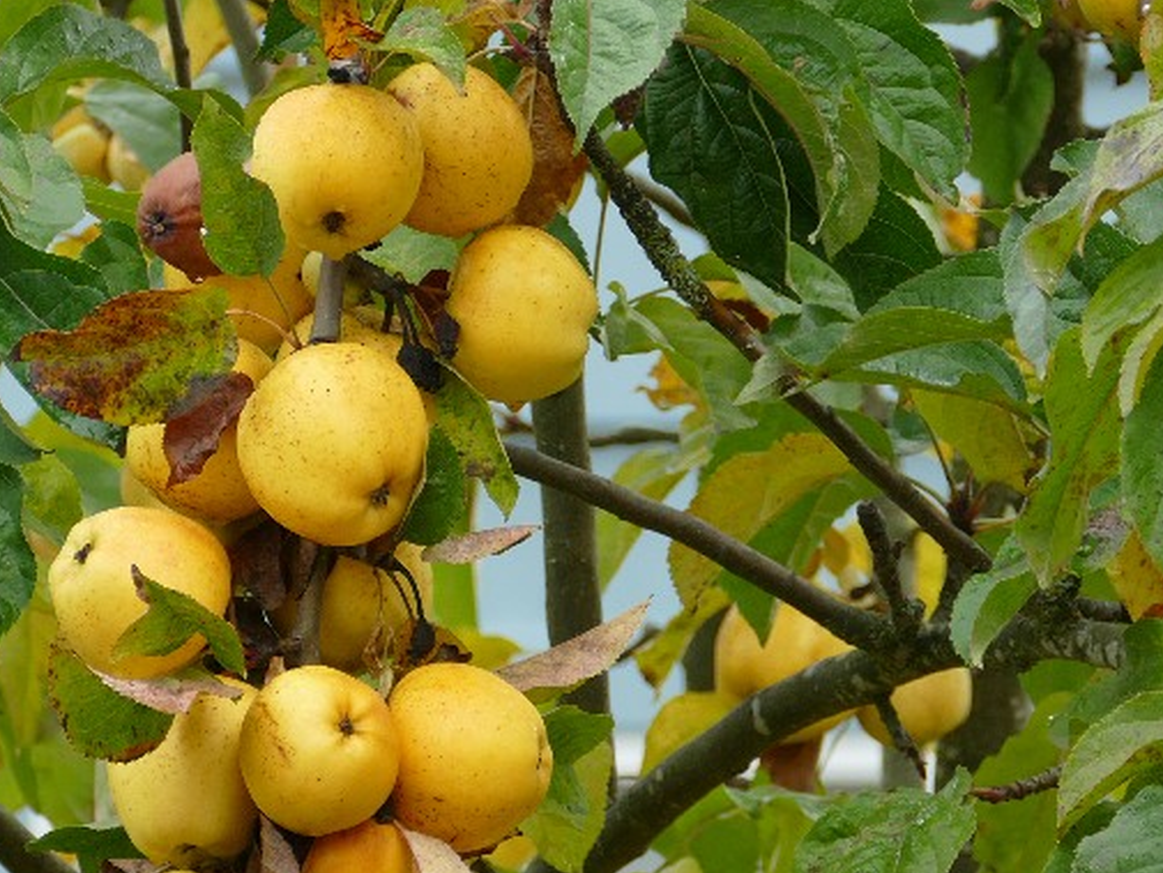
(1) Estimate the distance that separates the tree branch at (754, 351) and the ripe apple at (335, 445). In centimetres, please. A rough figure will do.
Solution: ~25 cm
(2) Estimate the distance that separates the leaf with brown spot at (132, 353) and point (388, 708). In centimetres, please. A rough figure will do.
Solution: ~10 cm
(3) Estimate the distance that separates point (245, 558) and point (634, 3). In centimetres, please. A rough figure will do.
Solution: ~16 cm
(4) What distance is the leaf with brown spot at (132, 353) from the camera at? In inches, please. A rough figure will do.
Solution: ~39 in
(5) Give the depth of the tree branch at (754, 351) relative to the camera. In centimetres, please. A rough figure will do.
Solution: ~119 cm
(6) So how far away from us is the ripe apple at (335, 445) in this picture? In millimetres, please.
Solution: ~968 mm
